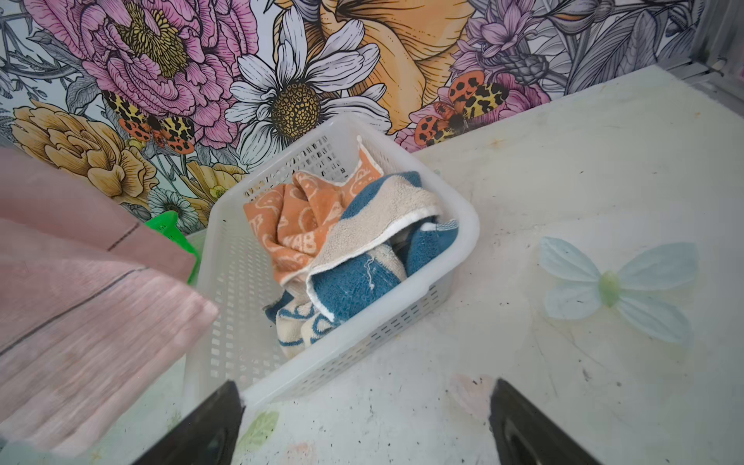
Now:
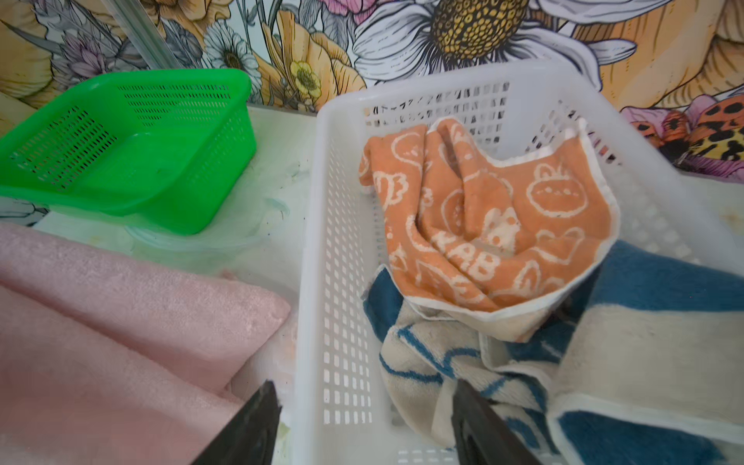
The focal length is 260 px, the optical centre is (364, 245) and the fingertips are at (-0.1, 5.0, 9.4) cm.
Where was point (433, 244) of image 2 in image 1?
[282, 244]
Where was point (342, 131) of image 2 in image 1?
[233, 212]
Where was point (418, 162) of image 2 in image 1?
[273, 205]
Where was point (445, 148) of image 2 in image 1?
[296, 190]
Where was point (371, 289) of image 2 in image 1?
[276, 302]
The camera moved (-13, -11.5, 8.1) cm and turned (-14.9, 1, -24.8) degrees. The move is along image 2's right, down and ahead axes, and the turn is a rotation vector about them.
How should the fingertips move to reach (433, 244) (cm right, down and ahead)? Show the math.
Match in image 1: (282, 244)
Lens distortion: small
Without the rotation = (282, 244) rotated by (14.9, -1, 24.8) degrees = (296, 139)
Shift in x = 296 - 433 = -137 px
Pixels from centre = 296 - 364 = -68 px
Depth = (focal length * move right - pixels from centre * move ahead) / shift = (260 * (-13) - (-68) * 8.1) / (-137) = (-3380 - (-550.8)) / (-137) = -2829.2 / (-137) = 20.7 cm
Right of the camera = (x - centre x) * depth / focal length = (433 - 364) * 20.7 / 260 = 5.5 cm
Down from the camera = (y - centre y) * depth / focal length = (244 - 245) * 20.7 / 260 = -0.1 cm
From the fingertips = (right, down, depth) - fingertips = (5.5, -0.1, 20.7) - (-0.1, 5.0, 9.4) = (5.6, -5.1, 11.3) cm
If I closed now, would that point be between the fingertips? no
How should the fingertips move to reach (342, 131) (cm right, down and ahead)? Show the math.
Match in image 1: (233, 212)
Lens distortion: small
Without the rotation = (233, 212) rotated by (14.9, -1, 24.8) degrees = (258, 80)
Shift in x = 258 - 342 = -84 px
Pixels from centre = 258 - 364 = -106 px
Depth = (focal length * move right - pixels from centre * move ahead) / shift = (260 * (-13) - (-106) * 8.1) / (-84) = (-3380 - (-858.6)) / (-84) = -2521.4 / (-84) = 30.0 cm
Right of the camera: about -2.6 cm
Down from the camera: about -12.3 cm
From the fingertips = (right, down, depth) - fingertips = (-2.6, -12.3, 30.0) - (-0.1, 5.0, 9.4) = (-2.5, -17.3, 20.6) cm
If I closed now, would that point be between the fingertips? no
